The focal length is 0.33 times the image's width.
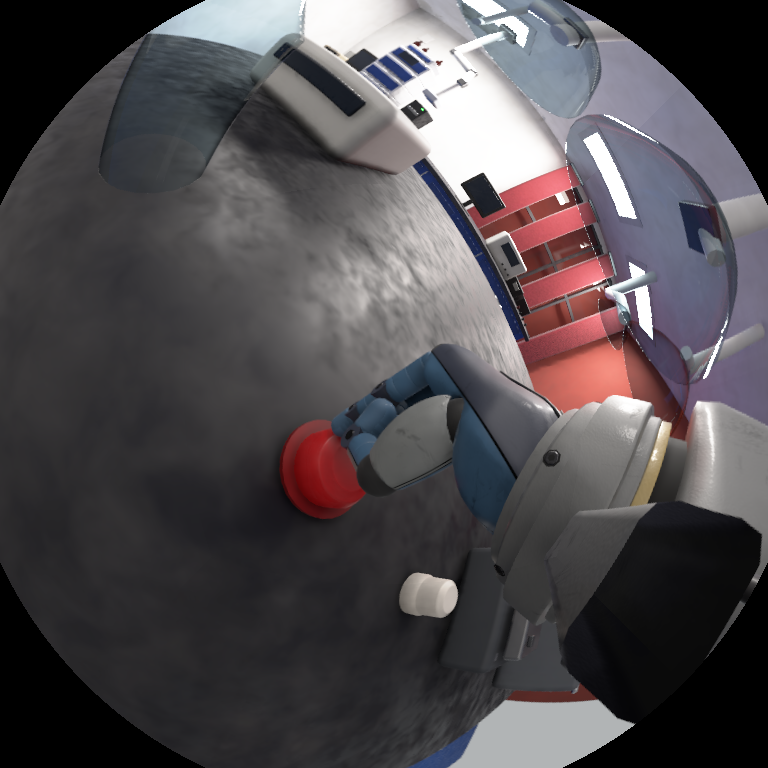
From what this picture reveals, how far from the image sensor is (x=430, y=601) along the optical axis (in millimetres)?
155

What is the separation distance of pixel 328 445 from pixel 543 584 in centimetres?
12.8

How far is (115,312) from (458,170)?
204.47 inches

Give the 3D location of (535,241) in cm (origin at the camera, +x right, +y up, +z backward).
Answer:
(259.0, 243.7, -335.2)

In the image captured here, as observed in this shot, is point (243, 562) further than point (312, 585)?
No

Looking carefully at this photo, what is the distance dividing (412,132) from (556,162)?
5.002m

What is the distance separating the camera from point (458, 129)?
9.020ft

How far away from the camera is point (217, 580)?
0.280 ft

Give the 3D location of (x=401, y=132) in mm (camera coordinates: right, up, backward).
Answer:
(31, 448, -296)

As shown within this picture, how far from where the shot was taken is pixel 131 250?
86mm

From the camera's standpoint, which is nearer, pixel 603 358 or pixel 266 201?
pixel 266 201

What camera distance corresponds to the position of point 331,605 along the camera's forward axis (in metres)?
0.127

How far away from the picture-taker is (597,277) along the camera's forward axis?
3199 mm

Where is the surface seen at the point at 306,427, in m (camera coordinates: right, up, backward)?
(-0.050, -0.028, -0.159)

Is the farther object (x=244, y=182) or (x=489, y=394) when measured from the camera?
(x=244, y=182)

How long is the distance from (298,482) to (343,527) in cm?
5.3

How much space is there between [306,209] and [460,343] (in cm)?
35.9

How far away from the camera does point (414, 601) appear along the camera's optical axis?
0.162 metres

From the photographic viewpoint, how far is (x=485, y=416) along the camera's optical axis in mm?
67

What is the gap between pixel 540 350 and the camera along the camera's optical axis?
4567 mm

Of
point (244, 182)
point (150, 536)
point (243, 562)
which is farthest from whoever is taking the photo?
point (244, 182)

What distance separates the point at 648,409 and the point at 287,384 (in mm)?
179

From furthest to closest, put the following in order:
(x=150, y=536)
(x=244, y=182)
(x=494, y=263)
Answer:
(x=494, y=263) → (x=244, y=182) → (x=150, y=536)
